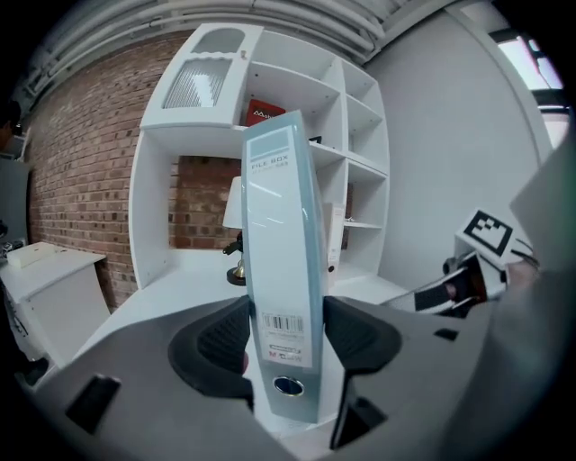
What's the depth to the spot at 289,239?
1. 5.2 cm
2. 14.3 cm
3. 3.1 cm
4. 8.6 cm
4
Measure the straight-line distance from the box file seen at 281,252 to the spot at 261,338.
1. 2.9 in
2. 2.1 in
1
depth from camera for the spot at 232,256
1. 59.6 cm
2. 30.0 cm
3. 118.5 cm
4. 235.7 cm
1
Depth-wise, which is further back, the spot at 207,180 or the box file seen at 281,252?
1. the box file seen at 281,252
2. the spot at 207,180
2
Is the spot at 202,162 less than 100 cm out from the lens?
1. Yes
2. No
1
